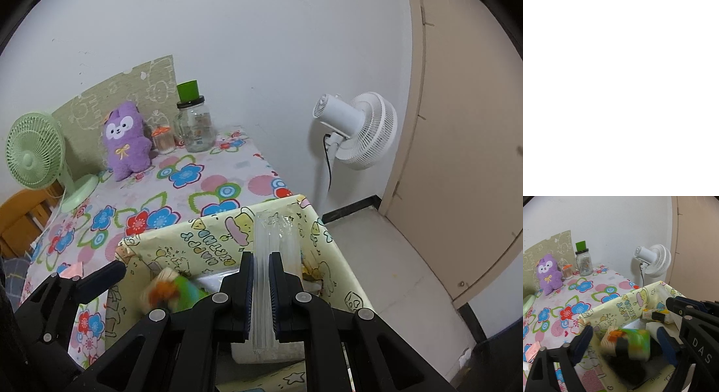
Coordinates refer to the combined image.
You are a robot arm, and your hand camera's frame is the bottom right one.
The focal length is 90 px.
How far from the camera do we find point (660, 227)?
731 mm

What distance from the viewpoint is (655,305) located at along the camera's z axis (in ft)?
0.740

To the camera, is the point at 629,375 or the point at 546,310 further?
the point at 546,310

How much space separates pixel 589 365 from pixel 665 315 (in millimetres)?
189

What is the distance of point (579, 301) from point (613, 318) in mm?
197

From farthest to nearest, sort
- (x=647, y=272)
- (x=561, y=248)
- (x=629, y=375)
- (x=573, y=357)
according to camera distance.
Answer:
(x=647, y=272), (x=561, y=248), (x=629, y=375), (x=573, y=357)

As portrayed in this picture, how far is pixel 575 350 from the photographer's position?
0.202ft

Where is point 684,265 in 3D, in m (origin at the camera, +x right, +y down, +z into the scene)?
(0.726, -0.347, 0.866)

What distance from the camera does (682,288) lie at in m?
1.003

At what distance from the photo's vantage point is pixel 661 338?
83 mm

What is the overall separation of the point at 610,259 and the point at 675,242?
0.809 meters

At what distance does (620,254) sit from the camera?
68.9 cm

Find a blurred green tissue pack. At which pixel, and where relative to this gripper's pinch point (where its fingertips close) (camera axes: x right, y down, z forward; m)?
[627, 344], offset (0.005, 0.024, -0.015)

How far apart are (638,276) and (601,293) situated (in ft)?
2.208

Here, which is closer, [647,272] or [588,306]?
[588,306]

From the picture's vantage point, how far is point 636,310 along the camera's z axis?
0.197m

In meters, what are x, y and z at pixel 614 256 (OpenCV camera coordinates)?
(-0.048, -0.287, 0.672)

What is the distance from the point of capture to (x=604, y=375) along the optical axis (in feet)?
0.228
